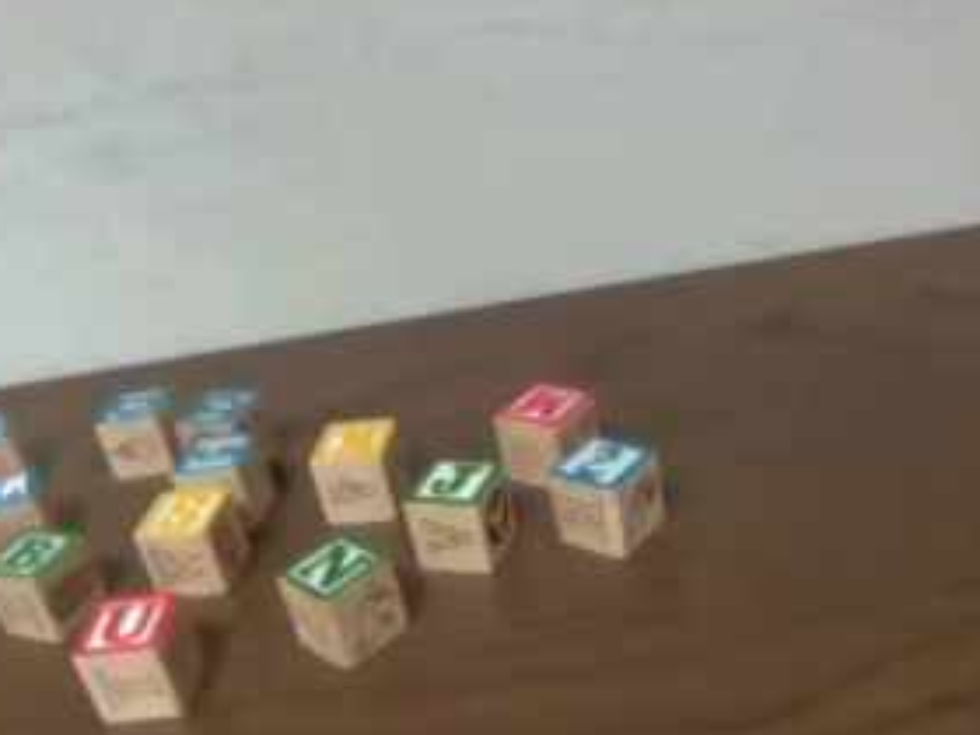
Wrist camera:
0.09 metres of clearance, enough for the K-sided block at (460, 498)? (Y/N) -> Y.
